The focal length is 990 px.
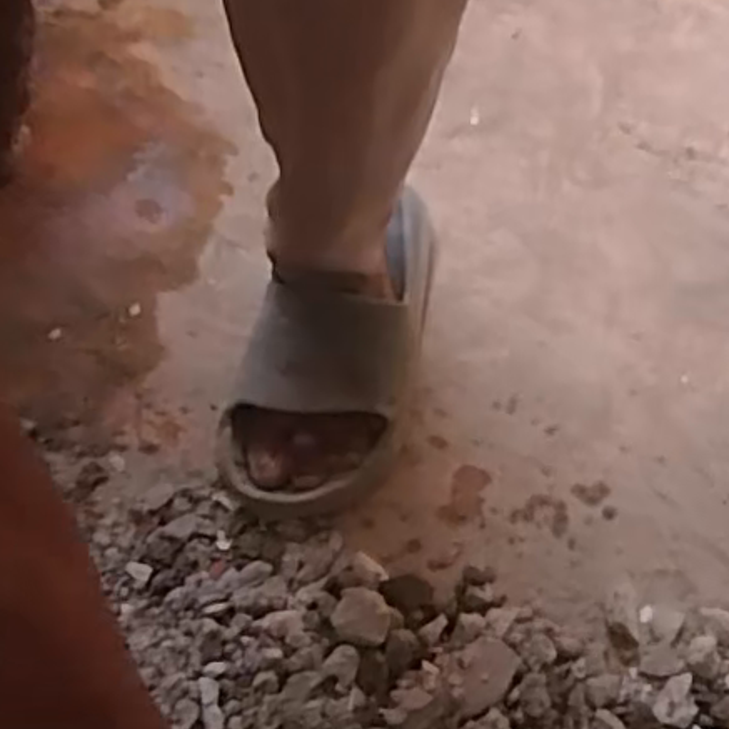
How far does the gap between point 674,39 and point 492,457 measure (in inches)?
17.53

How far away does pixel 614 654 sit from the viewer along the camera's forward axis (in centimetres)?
58.2

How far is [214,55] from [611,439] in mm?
455

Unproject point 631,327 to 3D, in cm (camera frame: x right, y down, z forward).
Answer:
(19.7, -2.6, 71.6)

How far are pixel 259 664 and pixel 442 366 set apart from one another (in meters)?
0.248

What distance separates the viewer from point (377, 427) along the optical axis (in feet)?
2.114

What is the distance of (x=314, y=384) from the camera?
0.618 m

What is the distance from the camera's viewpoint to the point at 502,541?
2.060 feet

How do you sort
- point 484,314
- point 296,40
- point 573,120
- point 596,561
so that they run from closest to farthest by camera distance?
point 296,40 → point 596,561 → point 484,314 → point 573,120

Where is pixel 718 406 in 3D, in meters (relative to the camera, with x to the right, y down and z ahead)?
(0.253, 0.030, 0.683)

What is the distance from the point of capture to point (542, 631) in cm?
58.8

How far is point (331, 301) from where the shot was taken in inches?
25.06

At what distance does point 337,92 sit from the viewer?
0.427 meters

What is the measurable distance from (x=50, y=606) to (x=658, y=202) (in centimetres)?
63.2

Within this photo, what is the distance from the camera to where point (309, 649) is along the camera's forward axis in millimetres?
580

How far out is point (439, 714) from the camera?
21.65 inches

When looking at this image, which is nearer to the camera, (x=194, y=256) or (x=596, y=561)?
(x=596, y=561)

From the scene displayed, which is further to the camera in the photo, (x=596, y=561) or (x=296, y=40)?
(x=596, y=561)

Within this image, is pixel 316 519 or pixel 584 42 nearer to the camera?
pixel 316 519

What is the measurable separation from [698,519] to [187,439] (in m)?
0.347

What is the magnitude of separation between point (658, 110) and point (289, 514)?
466mm

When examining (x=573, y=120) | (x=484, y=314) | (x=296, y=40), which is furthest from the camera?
(x=573, y=120)

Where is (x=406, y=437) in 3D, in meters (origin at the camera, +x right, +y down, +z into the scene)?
(0.029, 0.051, 0.667)
